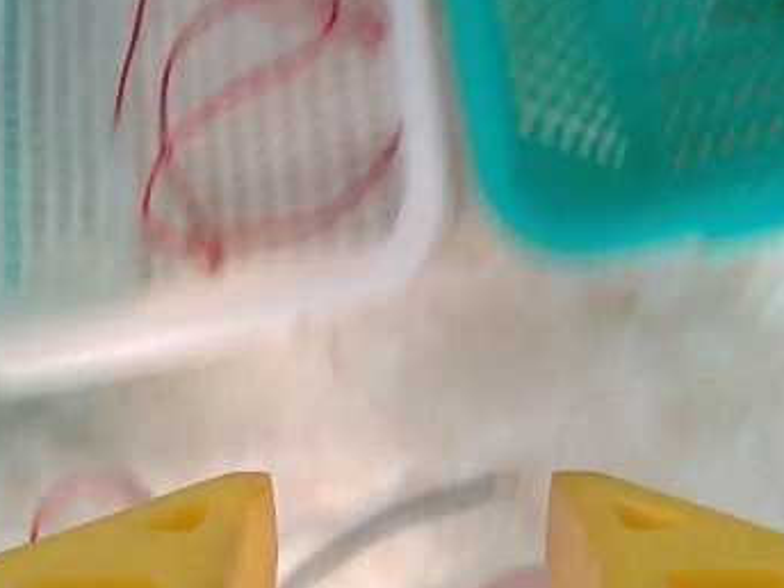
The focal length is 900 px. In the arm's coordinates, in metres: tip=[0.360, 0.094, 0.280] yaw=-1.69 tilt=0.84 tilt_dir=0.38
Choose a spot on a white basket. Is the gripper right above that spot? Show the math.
White basket: at (33, 288)
Spot straight below the gripper: (755, 450)
Offset right in the picture ~ -0.314 m
Offset up in the picture ~ 0.073 m
Picture right, in the arm's axes = (cos(yaw), sin(yaw)) = (cos(-1.69), sin(-1.69)) = (-0.119, -0.993)
Picture up, in the arm's axes = (-sin(yaw), cos(yaw)) = (0.993, -0.119)
Move = offset right * picture right + offset up * picture up = -0.314 * (-0.119, -0.993) + 0.073 * (0.993, -0.119) = (0.110, 0.303) m
New position = tip + move = (0.360, 0.094) + (0.110, 0.303) = (0.470, 0.397) m
Distance to move = sqrt(0.110**2 + 0.303**2) = 0.322 m
Lined up (within 0.02 m)? 0.322 >= 0.02, so no
